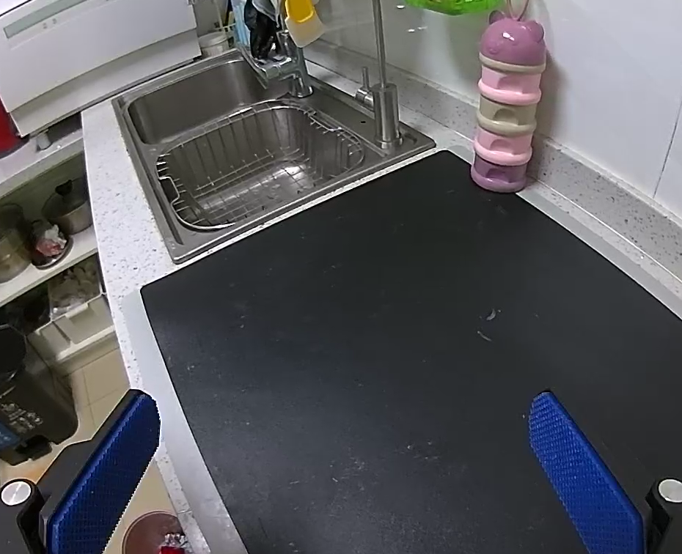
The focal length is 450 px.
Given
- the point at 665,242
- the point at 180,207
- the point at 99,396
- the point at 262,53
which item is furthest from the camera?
the point at 99,396

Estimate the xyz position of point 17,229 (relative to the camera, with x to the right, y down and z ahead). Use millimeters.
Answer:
(-1056, -153, 1188)

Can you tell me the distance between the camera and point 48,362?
1.312 meters

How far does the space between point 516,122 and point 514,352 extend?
265 mm

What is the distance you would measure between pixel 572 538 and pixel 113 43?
124.8 centimetres

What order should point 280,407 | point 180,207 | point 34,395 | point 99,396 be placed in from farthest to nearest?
point 99,396
point 34,395
point 180,207
point 280,407

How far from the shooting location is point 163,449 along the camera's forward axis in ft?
1.161

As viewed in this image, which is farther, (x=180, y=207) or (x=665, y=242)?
(x=180, y=207)

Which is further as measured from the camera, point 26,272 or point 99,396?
point 99,396

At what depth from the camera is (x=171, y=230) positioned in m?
0.565

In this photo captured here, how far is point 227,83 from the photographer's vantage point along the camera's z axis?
109.3 cm

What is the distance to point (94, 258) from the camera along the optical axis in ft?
4.897

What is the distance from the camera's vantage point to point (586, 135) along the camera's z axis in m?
0.455

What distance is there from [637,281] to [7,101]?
130.7 cm

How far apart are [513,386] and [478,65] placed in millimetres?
435

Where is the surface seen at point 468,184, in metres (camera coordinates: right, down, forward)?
(0.164, -0.119, 0.557)

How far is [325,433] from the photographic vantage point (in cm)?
35.2

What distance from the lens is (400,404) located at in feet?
1.190

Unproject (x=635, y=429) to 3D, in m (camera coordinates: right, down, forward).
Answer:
(0.249, 0.130, 0.307)

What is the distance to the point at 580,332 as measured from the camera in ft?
1.260

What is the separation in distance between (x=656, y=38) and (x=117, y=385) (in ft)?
5.407

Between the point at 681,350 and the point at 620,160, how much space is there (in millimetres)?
221

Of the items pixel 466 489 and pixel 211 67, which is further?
pixel 211 67
